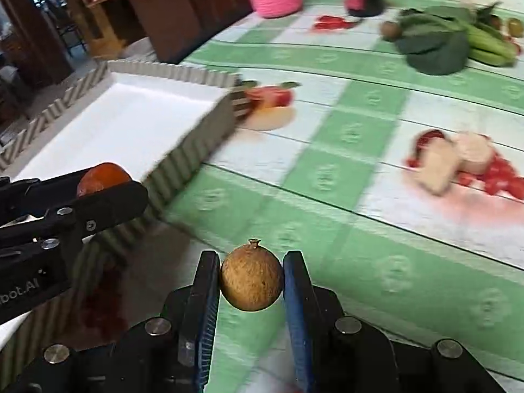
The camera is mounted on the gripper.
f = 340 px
Q1. right or left: where does the small round brown fruit near (250, 281) have to go to get to the tray near (155, 105)?
A1. left

Q2. In image coordinates, must the tray near (155, 105) move up or down to reach the small round brown fruit near (250, 281)?
A2. down

Q3. Is the small round brown fruit near (250, 281) too wide to fit in a gripper that opens to 0.9 cm?
A3. yes

Q4. Depth from the camera, the tray near (155, 105) as reference: is the small round brown fruit near (250, 281) farther or closer?
A4. closer

